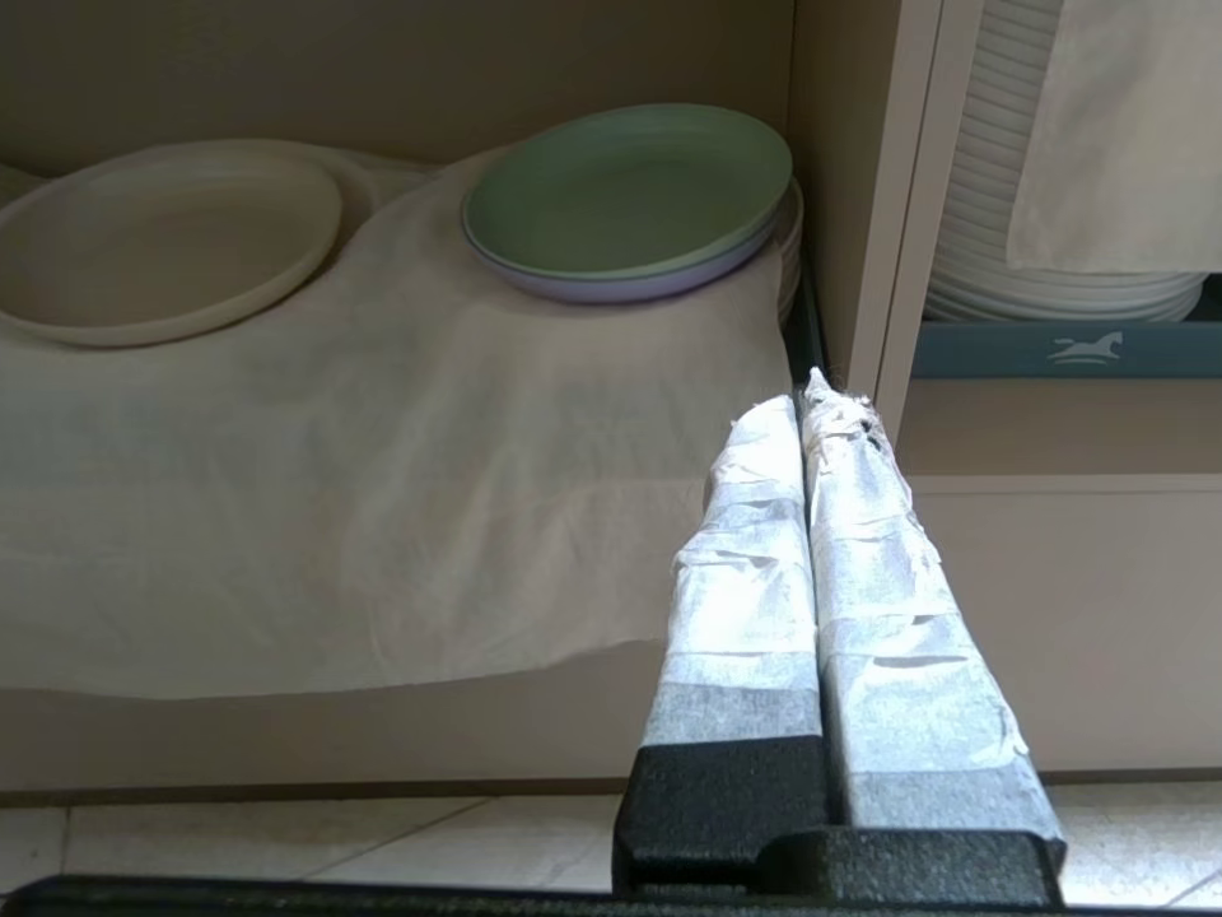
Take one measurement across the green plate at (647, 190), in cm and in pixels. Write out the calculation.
Actual span: about 18.7 cm
Edge pixels: (463, 219), (790, 168)
Span in pixels = sqrt((790 - 463)^2 + (219 - 168)^2) = 331 px
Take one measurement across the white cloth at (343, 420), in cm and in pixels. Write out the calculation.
Actual span: about 25.8 cm
Edge pixels: (332, 267), (363, 687)
Span in pixels = sqrt((363 - 332)^2 + (687 - 267)^2) = 421 px
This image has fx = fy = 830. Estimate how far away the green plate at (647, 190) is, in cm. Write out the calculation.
Depth = focal length * actual span / span in pixels = 830 * 18.7 / 331 = 46.9 cm
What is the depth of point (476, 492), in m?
0.449
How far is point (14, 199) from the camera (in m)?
0.530
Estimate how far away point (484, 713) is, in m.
0.615
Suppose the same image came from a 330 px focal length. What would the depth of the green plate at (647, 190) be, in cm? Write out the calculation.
Depth = focal length * actual span / span in pixels = 330 * 18.7 / 331 = 18.6 cm
